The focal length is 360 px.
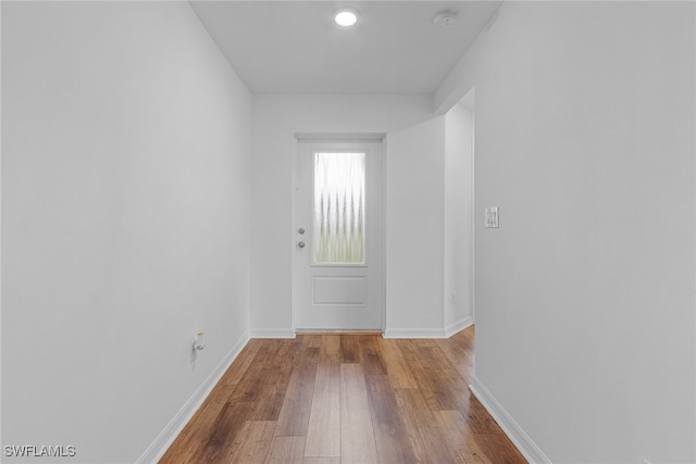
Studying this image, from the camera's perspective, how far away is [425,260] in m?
3.57

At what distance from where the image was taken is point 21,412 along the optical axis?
102 cm

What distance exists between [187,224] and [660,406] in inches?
86.7

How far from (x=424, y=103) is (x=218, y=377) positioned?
3.06 m

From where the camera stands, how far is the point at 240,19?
7.34 ft

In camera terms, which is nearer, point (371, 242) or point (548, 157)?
point (548, 157)

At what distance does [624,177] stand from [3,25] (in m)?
1.90

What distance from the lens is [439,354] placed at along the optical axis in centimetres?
314

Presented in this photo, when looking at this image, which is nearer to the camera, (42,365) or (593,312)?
(42,365)

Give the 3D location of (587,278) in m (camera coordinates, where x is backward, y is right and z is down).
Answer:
(-1.34, 0.90, 0.18)

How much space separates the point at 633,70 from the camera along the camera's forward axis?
1.14m

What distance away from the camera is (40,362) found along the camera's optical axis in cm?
108

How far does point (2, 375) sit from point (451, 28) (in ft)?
9.00

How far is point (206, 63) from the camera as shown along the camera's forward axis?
236 cm

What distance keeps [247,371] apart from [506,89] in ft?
8.62

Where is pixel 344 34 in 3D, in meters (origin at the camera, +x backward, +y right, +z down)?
(-2.43, -0.03, -1.35)

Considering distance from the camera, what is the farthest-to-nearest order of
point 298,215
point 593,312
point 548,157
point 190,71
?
point 298,215 → point 190,71 → point 548,157 → point 593,312

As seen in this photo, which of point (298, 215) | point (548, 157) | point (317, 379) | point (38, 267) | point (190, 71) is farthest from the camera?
point (298, 215)

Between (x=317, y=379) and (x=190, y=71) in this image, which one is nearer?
(x=190, y=71)

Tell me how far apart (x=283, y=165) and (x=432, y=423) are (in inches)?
102

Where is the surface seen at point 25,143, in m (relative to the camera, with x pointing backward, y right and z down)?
(-1.02, -0.92, -0.25)

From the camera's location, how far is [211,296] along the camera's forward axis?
2482 millimetres

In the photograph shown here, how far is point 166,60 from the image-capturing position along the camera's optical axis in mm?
1821
